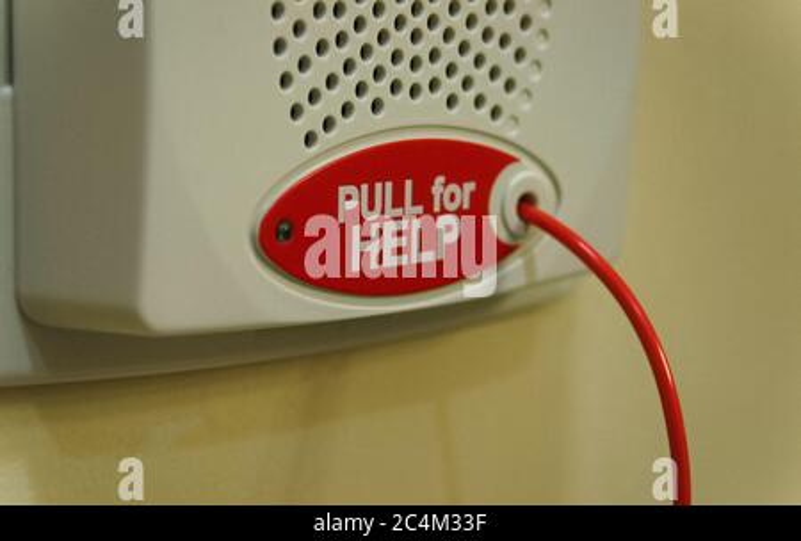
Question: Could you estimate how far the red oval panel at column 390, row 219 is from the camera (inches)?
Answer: Measured from the camera, the red oval panel at column 390, row 219 is 15.1 inches away.

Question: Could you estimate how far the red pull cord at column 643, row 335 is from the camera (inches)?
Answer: Measured from the camera, the red pull cord at column 643, row 335 is 15.7 inches away.

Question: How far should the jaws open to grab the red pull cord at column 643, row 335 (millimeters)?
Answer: The red pull cord at column 643, row 335 is roughly 3 millimeters across.

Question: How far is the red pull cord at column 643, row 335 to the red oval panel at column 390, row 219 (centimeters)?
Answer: From the red pull cord at column 643, row 335 to the red oval panel at column 390, row 219 it is 5.7 centimeters.

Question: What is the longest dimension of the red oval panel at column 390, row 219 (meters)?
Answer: Based on the photo, the length of the red oval panel at column 390, row 219 is estimated at 0.052 meters.

